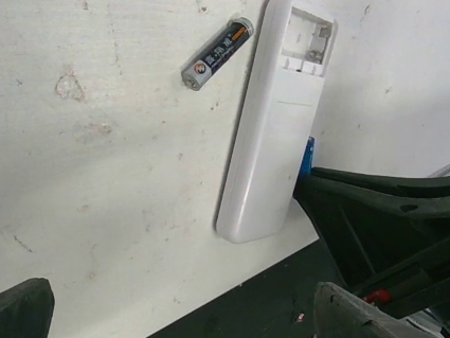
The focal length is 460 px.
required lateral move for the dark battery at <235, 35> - right
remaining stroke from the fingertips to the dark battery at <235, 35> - 12.3 cm
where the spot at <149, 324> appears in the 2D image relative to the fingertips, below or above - below
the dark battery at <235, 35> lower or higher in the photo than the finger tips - higher
